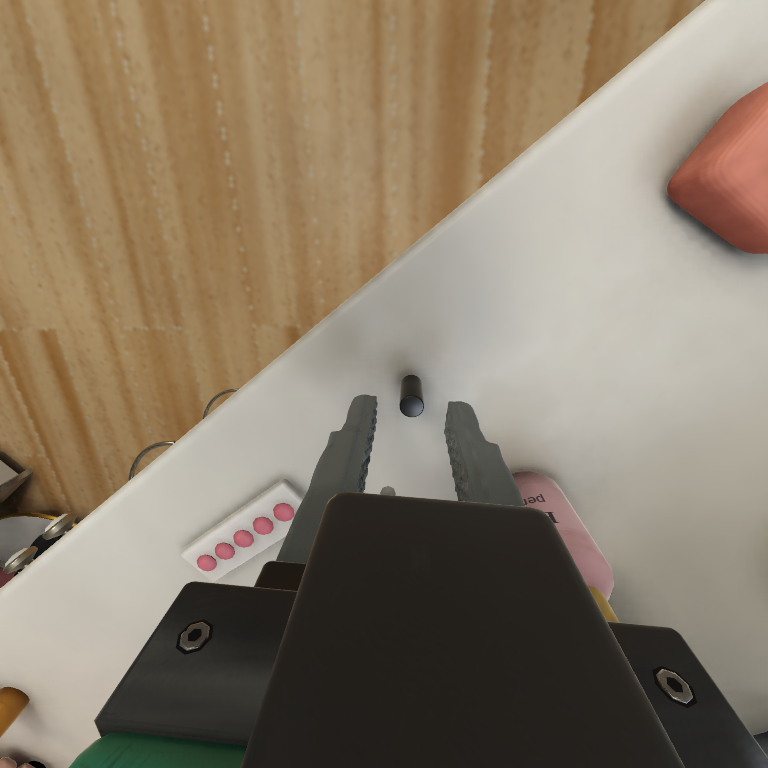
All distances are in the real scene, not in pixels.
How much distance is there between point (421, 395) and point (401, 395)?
0.034 feet

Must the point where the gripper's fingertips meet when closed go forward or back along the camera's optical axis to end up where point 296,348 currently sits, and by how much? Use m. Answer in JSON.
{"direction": "forward", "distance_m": 0.036}

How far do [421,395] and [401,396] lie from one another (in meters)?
0.01

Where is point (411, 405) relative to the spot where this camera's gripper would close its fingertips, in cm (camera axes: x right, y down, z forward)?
(0.1, -0.4, 0.9)

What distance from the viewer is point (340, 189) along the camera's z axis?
2.843 ft

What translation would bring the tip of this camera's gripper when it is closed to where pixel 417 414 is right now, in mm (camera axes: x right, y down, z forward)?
(4, 1, 10)

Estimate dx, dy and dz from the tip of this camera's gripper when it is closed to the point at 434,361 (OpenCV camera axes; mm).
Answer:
(16, -27, 32)

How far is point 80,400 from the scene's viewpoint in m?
1.13

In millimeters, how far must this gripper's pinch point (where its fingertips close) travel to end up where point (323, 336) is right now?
70

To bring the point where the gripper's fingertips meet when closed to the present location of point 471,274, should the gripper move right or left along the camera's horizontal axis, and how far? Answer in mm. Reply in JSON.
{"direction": "right", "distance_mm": 33}

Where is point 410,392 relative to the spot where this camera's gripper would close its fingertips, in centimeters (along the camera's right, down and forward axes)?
(0.1, -1.0, 1.1)

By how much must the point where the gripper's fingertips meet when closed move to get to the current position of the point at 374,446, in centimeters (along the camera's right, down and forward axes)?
(-1.9, 2.5, 5.5)

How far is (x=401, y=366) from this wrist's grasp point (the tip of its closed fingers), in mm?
42

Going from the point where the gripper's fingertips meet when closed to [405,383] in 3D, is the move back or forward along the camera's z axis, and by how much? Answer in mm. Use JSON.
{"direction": "forward", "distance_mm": 26}

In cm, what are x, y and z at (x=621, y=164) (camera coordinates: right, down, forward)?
(10.9, -10.1, 16.1)

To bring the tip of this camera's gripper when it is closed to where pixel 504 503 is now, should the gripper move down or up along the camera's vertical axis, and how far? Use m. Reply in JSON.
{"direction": "down", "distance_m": 0.019}

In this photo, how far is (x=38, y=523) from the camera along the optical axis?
3.944 feet

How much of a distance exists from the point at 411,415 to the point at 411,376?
0.100 feet

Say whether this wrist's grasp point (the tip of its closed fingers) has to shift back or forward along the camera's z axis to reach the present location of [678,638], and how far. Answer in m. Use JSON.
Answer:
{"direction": "back", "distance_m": 0.114}

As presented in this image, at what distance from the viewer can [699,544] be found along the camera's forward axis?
23.3 centimetres
